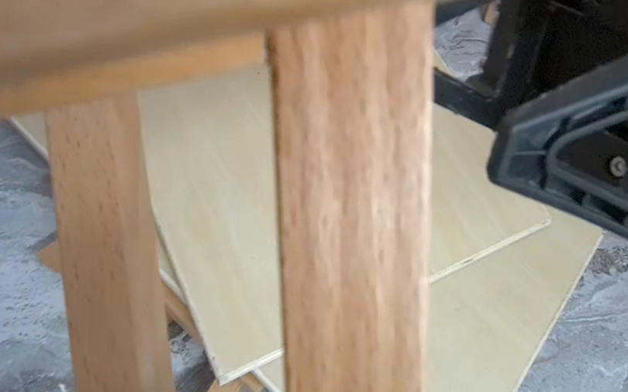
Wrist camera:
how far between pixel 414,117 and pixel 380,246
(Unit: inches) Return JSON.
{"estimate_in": 0.6}
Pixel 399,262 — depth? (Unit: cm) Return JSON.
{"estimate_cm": 6.6}
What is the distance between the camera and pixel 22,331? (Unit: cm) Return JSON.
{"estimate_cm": 38.0}
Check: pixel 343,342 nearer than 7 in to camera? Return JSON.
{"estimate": true}
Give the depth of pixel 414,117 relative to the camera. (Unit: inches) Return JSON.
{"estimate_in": 2.5}
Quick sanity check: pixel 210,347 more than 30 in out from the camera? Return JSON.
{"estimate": false}
